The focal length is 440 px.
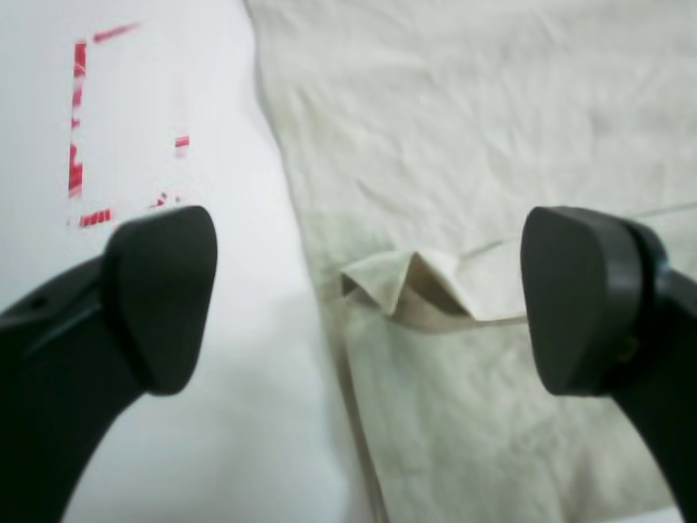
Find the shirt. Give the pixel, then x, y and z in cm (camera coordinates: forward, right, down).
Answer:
(412, 286), at (19.9, 2.9, 1.1)

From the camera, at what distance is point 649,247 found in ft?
0.220

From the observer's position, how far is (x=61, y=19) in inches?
14.00

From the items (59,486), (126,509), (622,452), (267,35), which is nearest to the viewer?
(59,486)

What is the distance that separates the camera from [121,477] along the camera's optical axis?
215 mm

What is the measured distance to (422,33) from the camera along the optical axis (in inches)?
9.60

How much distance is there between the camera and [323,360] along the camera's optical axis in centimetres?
20.1

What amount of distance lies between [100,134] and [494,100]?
0.247m

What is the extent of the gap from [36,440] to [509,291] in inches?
6.56

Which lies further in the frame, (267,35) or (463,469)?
(267,35)

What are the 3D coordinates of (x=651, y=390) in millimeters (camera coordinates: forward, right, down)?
(70, 51, 22)

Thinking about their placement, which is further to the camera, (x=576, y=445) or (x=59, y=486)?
(x=576, y=445)

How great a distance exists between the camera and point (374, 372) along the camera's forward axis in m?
0.192

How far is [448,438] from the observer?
6.85 inches

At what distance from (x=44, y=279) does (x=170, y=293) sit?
0.231 meters

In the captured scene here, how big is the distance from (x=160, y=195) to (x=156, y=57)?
0.109m

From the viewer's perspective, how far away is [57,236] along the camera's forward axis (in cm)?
28.0

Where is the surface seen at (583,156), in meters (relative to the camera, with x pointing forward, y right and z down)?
(0.196, 0.109, -0.048)
